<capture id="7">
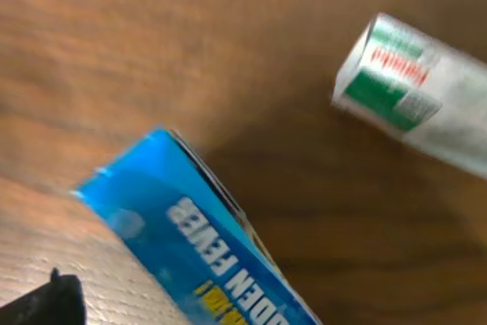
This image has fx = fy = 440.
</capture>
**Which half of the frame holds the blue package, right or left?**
left

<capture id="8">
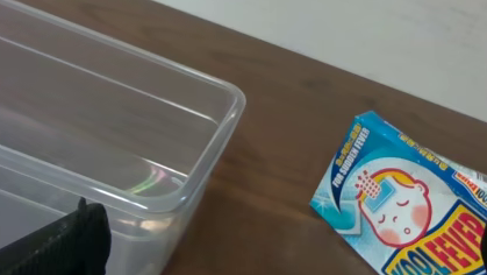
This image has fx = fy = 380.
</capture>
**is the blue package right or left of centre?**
right

